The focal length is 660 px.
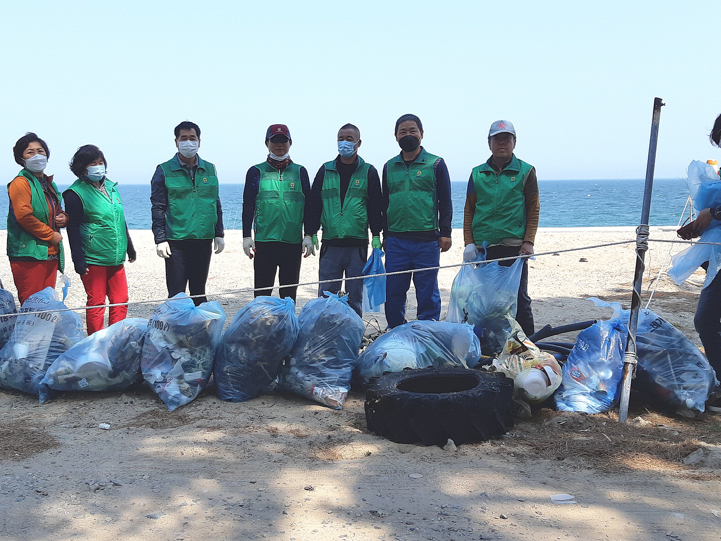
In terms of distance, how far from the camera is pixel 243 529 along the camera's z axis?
7.92 ft

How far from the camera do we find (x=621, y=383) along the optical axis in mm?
3729

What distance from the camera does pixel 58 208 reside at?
185 inches

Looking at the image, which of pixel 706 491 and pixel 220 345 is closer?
pixel 706 491

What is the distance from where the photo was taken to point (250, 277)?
927 centimetres

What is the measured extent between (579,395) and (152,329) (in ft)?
8.26

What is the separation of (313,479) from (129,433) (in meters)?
1.18

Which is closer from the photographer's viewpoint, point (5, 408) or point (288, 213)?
point (5, 408)

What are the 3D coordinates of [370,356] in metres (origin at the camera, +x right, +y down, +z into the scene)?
(0.06, 0.53, 4.08)

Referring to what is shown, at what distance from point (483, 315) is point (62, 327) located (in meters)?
2.79

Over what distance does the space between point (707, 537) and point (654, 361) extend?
153 centimetres

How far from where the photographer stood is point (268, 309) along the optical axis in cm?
388

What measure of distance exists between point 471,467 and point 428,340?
1228 millimetres

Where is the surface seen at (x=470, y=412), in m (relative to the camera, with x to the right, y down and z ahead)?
(0.55, 0.71, 3.29)

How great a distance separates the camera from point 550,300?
23.9 feet

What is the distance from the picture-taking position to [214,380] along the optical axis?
4.04 meters

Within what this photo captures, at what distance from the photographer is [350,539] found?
234 cm

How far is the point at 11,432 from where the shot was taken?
3.45m

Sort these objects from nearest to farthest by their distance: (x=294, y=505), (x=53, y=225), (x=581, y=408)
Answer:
(x=294, y=505)
(x=581, y=408)
(x=53, y=225)

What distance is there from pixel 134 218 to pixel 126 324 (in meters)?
43.2

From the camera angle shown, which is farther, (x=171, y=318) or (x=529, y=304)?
(x=529, y=304)

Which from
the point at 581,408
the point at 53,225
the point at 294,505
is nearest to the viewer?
the point at 294,505

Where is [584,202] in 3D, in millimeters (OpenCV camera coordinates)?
(22301, -6790, 66224)
